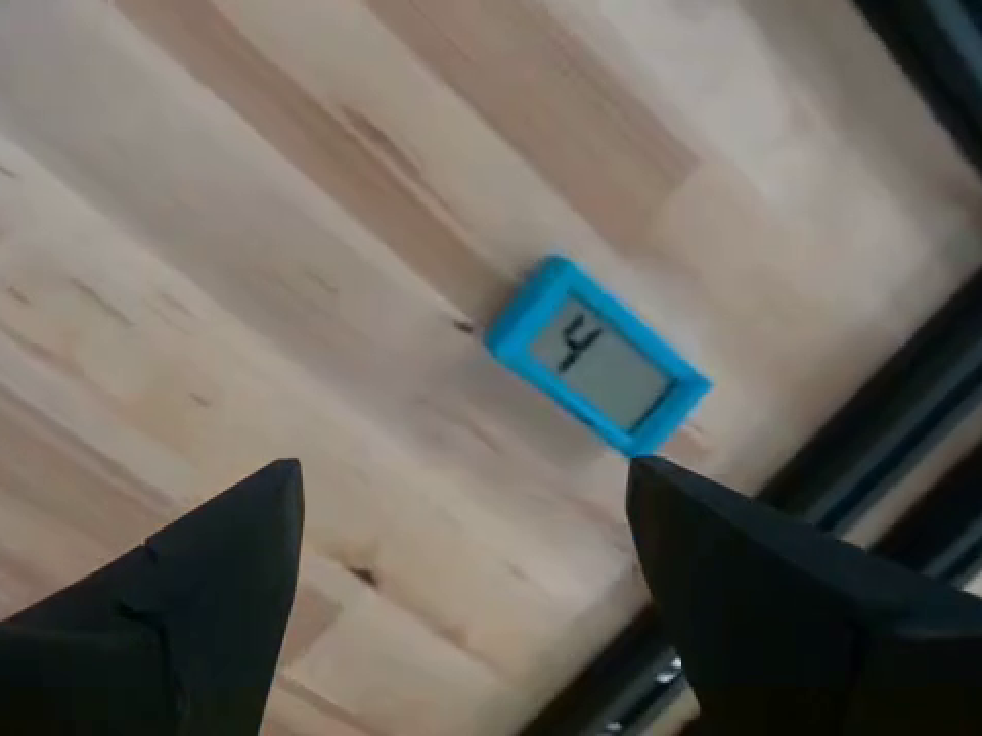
If the gripper moved right, as seen from its wrist camera, would that carry it toward the grey display? yes
Quick one, camera's view: which side of the grey display is farther from the gripper, left or right? right
